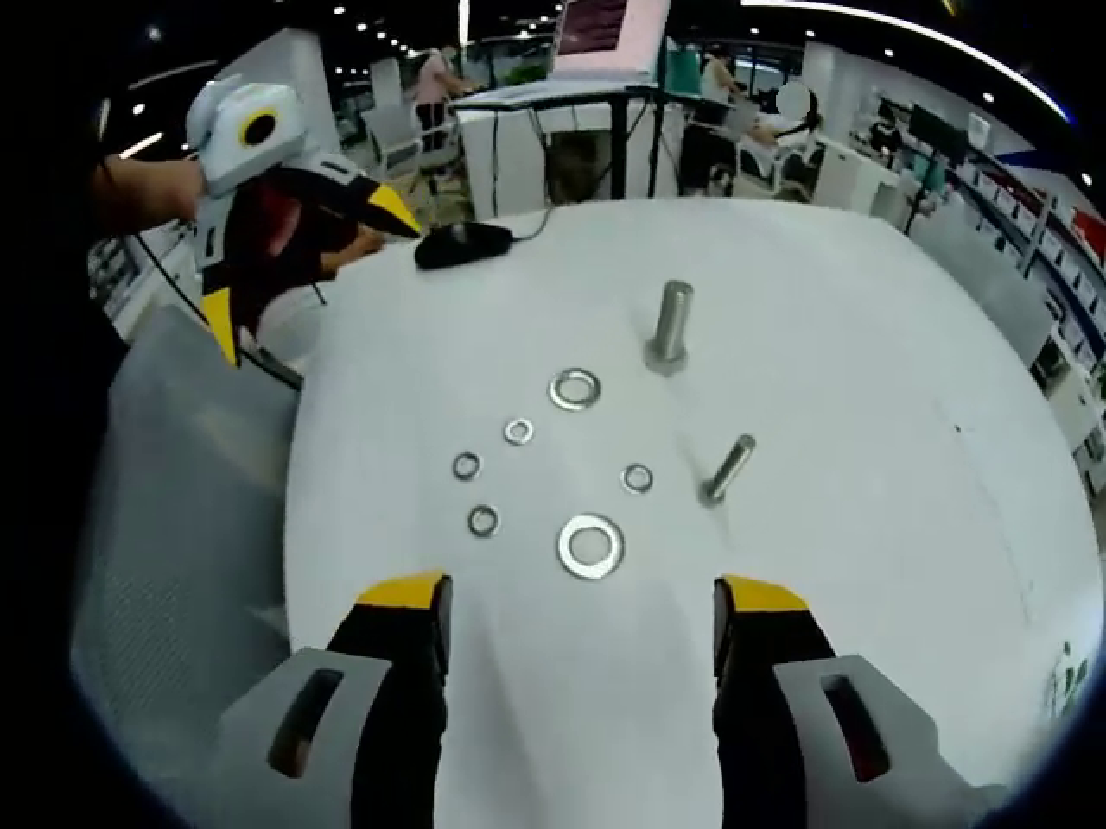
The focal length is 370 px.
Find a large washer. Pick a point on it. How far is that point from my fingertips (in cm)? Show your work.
Where the fingertips would meet: at (577, 589), depth ≈ 12.5 cm
Large washer: at (593, 548), depth ≈ 18.4 cm
Forward = object depth - fingertip depth = 18.4 - 12.5 = 5.9 cm
Right of the fingertips ≈ 1.0 cm
Down from the fingertips ≈ 0.4 cm
Straight-line distance = √(forward² + right² + down²) = √(5.9² + 1.0² + 0.4²) = 6.0 cm
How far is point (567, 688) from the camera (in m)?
0.14
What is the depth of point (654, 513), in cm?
19.3
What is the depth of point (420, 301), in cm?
31.7
